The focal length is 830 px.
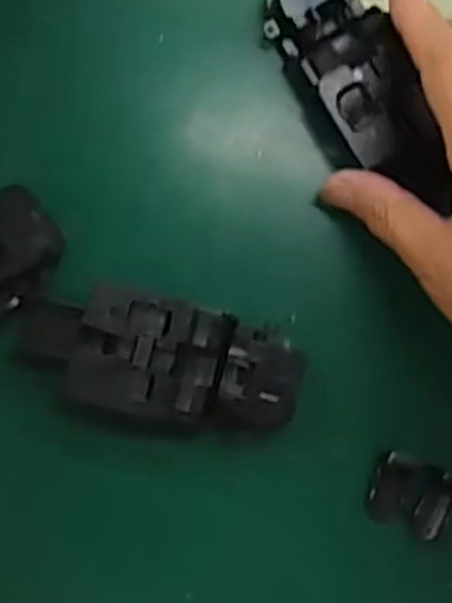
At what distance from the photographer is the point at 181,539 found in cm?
38.4

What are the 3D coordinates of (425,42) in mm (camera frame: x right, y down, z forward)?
(68, -88, 273)

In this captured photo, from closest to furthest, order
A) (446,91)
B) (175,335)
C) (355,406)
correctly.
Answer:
(446,91) → (175,335) → (355,406)

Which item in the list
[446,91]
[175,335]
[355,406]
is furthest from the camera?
[355,406]

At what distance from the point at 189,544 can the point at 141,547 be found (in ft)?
0.070

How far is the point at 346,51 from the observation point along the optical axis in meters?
0.307

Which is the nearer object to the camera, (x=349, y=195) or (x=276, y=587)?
(x=349, y=195)

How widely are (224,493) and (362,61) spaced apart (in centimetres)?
20.2

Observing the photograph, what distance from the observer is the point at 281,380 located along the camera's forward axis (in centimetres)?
30.0

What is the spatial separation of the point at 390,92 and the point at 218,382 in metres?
0.126

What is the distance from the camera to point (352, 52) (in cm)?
30.6

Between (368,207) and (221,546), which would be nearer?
(368,207)

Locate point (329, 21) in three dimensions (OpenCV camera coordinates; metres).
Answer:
(0.040, -0.108, 0.311)

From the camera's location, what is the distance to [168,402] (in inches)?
11.67

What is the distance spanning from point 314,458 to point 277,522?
33mm

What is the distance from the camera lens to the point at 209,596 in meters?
0.380

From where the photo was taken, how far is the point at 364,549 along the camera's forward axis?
1.207 feet

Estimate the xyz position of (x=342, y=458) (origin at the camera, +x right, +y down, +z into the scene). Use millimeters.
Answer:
(52, 70, 376)

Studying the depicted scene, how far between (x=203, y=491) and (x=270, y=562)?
0.141 ft

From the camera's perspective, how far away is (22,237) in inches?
11.52

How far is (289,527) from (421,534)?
7.9 centimetres

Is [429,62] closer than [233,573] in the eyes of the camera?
Yes

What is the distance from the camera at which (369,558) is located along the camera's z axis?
1.204 feet
